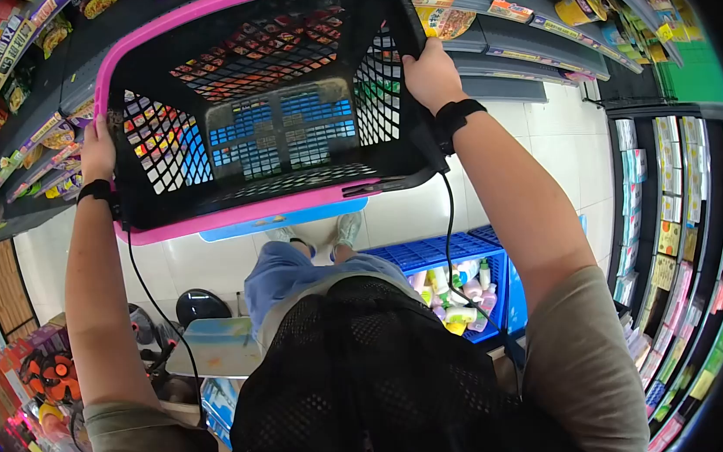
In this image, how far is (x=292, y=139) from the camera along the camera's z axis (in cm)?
73.2

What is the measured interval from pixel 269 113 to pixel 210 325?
2.950 ft

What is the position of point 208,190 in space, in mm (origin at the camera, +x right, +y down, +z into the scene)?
(-405, -92, 625)

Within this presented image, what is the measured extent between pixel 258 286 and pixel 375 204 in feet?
2.802

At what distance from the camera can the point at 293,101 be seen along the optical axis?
0.713 m

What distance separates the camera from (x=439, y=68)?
28.8 centimetres

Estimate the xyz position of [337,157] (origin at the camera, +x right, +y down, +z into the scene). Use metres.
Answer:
(-0.070, -0.201, 0.761)

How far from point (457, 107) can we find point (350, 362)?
0.974 ft

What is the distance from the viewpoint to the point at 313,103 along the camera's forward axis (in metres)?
0.726

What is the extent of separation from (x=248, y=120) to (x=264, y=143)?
9.3cm

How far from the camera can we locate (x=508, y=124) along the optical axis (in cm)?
160.3

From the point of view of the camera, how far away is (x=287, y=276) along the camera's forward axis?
0.637 metres

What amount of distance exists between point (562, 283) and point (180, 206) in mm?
664

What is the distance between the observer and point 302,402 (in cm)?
18.7

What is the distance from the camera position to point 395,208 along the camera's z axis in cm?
141.3

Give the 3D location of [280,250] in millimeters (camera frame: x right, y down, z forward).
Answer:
(-219, 68, 703)

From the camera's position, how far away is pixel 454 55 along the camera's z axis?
837 millimetres
